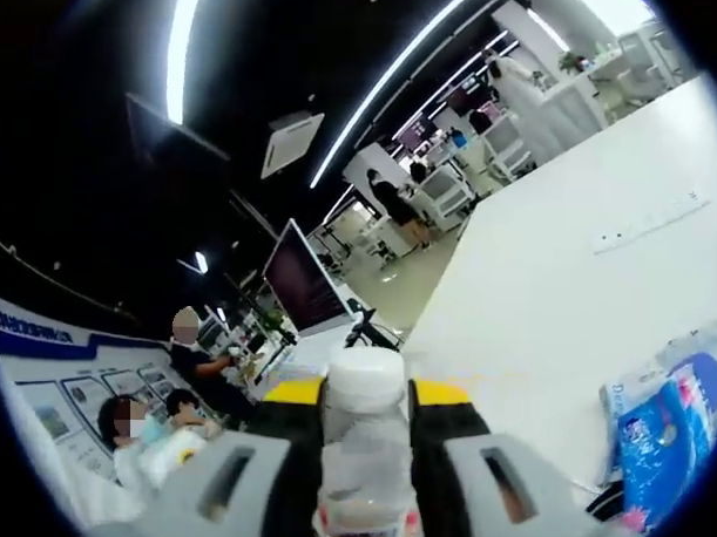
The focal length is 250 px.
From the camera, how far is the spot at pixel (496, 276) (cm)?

~48.3 cm

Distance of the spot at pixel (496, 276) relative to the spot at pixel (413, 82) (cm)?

~560.3 cm

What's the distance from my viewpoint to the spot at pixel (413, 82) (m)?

~4.177 m

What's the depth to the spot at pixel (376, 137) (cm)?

~533.3 cm

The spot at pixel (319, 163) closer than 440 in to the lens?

Yep

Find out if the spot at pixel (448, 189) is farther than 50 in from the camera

Yep

